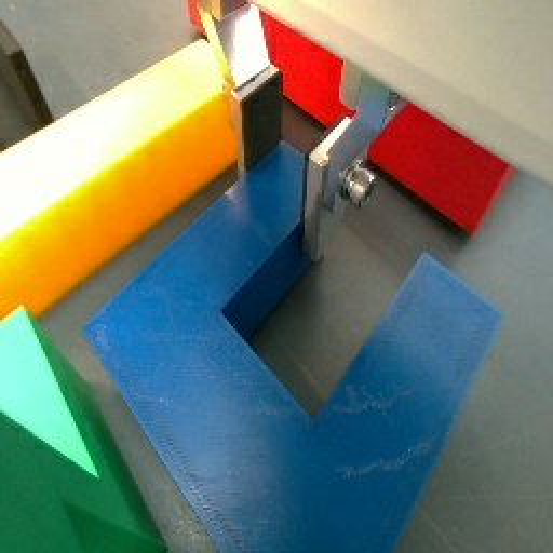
distance the spot at [519, 504] to the spot at [385, 394] (centimeters): 5.9
more distant of the spot at [519, 504] / the spot at [154, 251]: spot at [154, 251]
lens-to-spot at [385, 394] distance (centimeters): 11.0
the spot at [115, 528] observed depth (centimeters): 7.4
